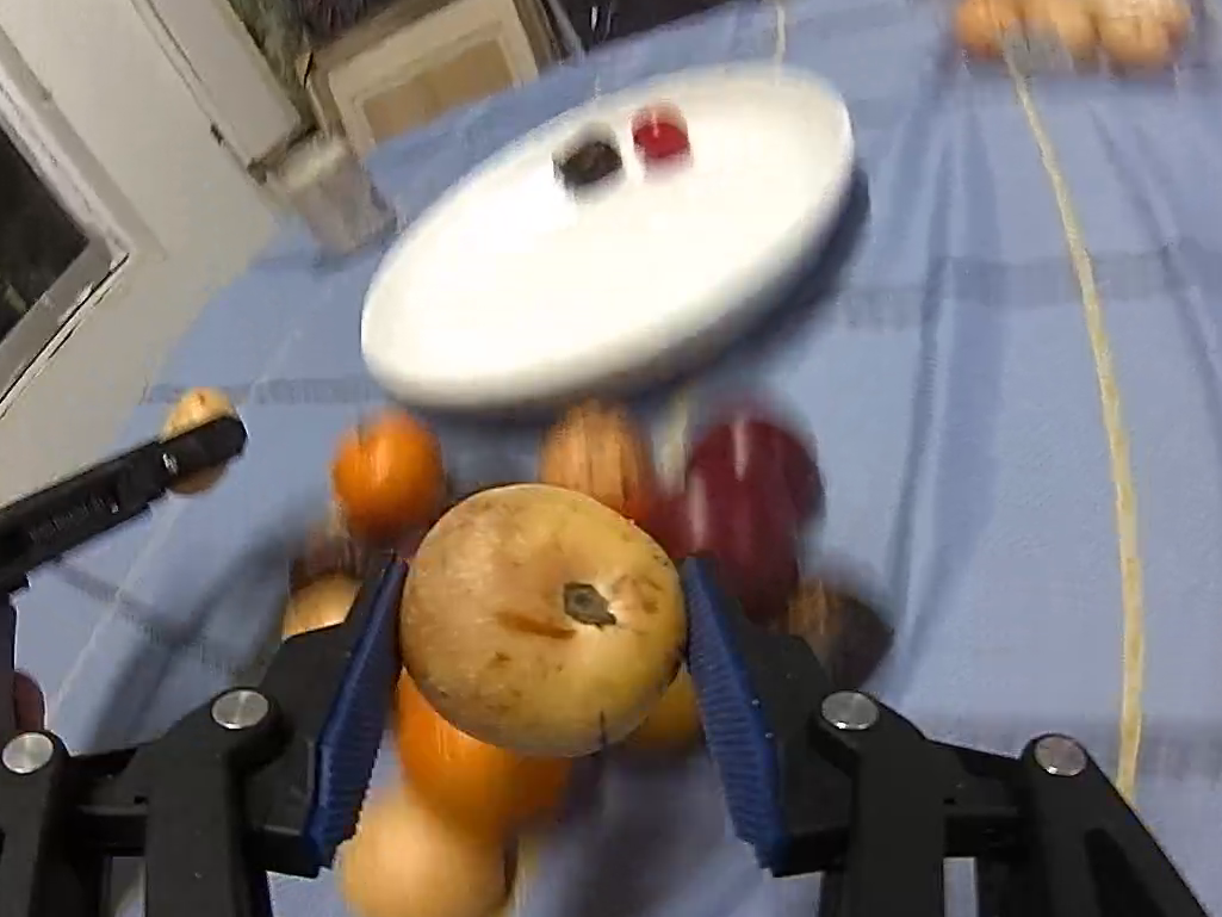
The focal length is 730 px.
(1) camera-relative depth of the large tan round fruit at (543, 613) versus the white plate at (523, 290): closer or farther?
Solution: Closer.
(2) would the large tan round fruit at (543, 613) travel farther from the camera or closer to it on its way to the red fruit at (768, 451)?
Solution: Farther.
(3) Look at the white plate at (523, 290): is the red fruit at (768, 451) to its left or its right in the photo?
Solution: Right.
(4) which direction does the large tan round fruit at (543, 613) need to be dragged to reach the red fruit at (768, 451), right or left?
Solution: Right.
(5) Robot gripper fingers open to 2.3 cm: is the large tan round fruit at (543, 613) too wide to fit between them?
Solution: Yes.
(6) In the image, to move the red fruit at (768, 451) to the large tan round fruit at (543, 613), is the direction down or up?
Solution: Down.
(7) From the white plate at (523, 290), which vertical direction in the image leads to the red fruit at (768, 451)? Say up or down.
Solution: Down.
